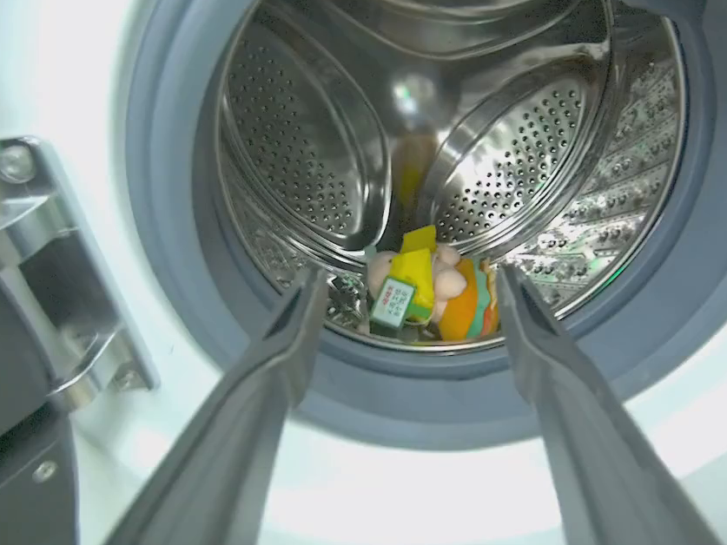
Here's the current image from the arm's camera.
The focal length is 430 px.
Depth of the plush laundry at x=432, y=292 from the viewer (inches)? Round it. Around 18in.
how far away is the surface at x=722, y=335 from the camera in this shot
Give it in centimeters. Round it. Around 24cm.
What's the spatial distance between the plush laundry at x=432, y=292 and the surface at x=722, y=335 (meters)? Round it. Around 0.27m.
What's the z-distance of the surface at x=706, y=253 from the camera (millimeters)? Around 233mm.
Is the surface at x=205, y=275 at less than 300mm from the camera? Yes.
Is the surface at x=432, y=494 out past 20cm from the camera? Yes.
